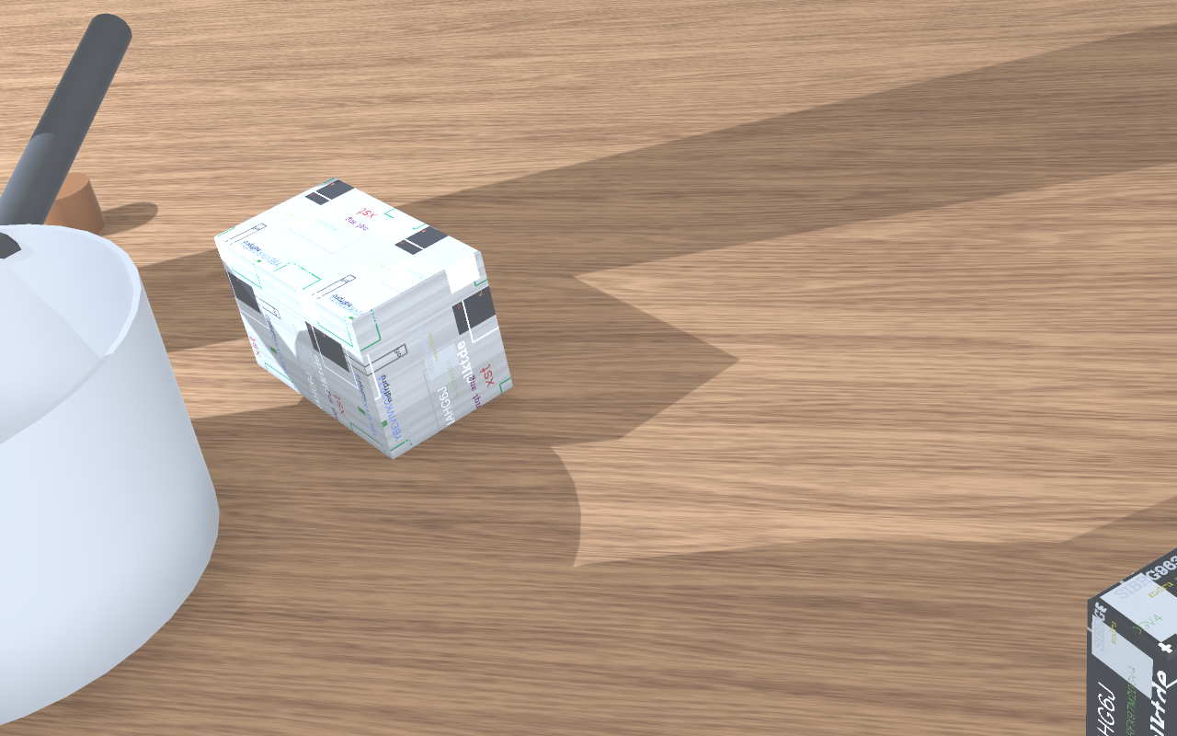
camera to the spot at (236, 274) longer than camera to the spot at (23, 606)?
yep
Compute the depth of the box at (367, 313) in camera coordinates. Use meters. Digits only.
0.669
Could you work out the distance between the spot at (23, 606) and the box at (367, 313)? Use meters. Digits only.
0.180
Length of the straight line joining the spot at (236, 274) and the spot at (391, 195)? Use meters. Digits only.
0.185
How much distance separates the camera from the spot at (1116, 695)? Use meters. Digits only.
0.449
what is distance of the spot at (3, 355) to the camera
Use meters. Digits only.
0.738
